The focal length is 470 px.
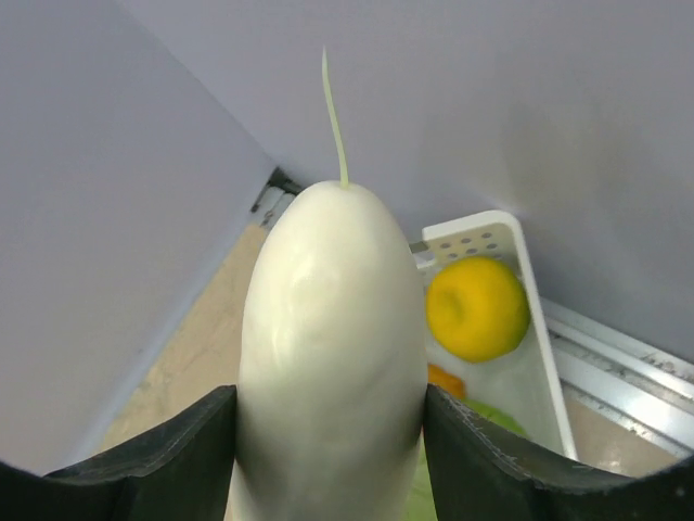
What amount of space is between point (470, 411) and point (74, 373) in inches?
19.89

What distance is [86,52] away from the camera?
0.40 metres

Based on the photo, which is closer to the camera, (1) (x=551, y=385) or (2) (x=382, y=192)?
(1) (x=551, y=385)

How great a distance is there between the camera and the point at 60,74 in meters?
0.39

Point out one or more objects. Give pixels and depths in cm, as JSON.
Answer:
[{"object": "lemon", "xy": [476, 306], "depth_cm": 31.7}, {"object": "white radish", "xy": [332, 326], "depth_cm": 11.2}]

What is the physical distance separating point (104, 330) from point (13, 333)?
0.08m

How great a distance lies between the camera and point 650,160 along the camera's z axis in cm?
19.8

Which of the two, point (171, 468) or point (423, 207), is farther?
point (423, 207)

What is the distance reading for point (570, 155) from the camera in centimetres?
22.5

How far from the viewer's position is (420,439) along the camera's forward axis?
0.14 meters

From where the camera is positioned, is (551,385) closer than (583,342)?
Yes

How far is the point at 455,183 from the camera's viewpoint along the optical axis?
323mm

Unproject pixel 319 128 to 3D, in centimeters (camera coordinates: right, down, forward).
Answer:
(-2.3, -11.0, 39.6)

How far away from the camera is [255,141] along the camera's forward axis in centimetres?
54.7

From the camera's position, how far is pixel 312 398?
11.2 centimetres

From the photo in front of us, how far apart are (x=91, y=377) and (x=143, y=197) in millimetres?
209

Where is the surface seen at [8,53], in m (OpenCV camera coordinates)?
(-0.265, -0.162, 0.362)

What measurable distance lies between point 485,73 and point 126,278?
42.5 cm
